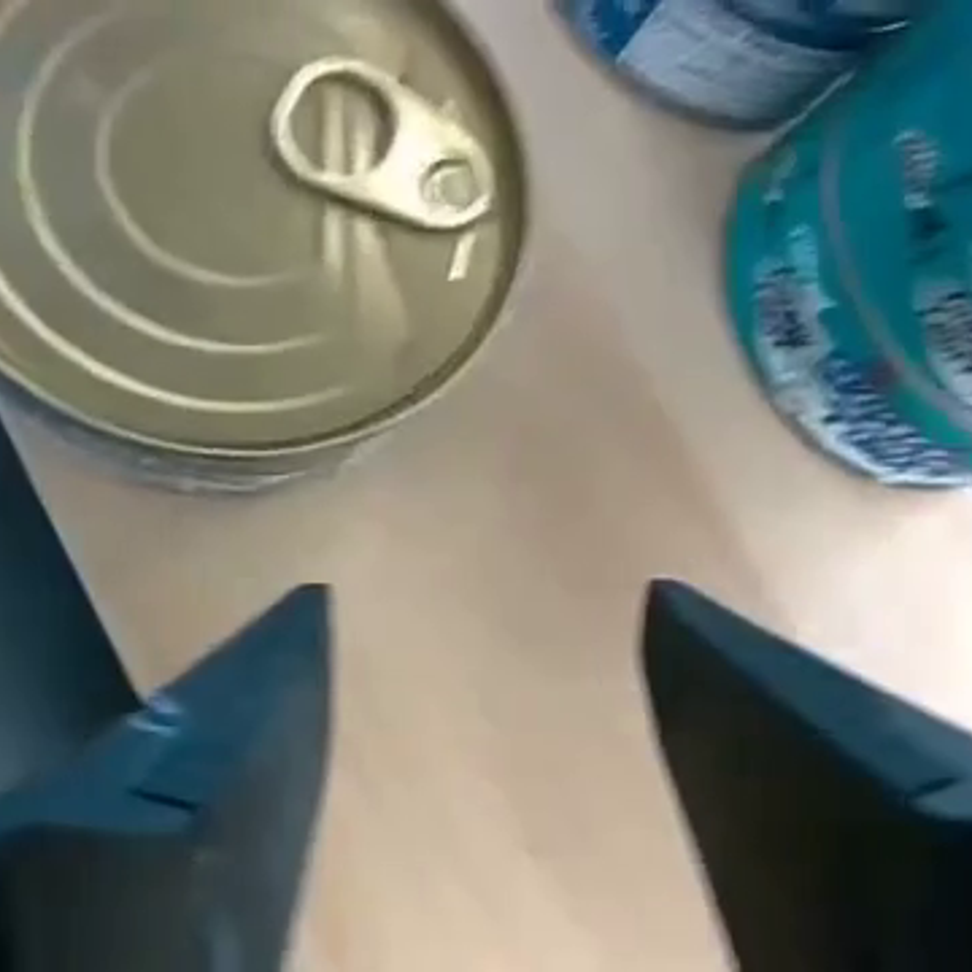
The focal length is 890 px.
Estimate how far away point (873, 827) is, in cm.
6.2
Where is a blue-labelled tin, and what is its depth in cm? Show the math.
Location: (841, 390)
Opposite edges: (736, 206), (946, 484)
Size in the image = sqrt((946 - 736)**2 + (484 - 206)**2) = 348 px
Actual size ~ 6.6 cm
Distance = focal length * actual size / size in the image = 890 * 6.6 / 348 = 16.9 cm
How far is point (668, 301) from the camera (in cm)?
17.2
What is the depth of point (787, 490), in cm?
17.1
